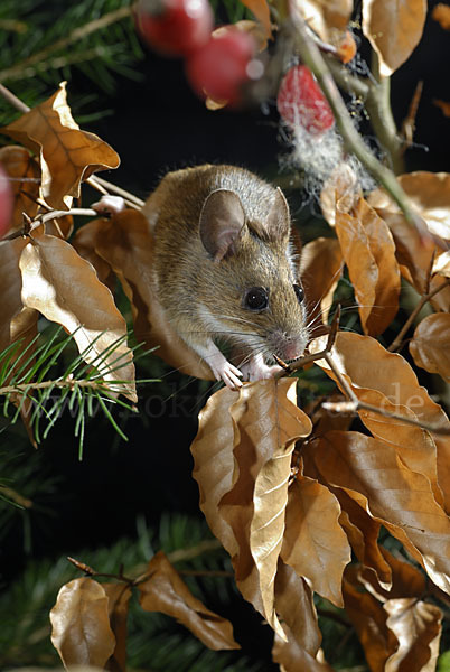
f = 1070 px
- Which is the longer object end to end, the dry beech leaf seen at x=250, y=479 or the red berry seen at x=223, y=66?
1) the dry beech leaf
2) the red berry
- 1
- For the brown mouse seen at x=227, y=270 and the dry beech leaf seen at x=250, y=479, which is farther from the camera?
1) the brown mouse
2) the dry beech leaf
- 1
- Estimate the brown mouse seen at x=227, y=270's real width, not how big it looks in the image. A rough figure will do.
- 4 cm.
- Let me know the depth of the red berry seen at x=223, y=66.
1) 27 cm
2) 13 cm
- 1
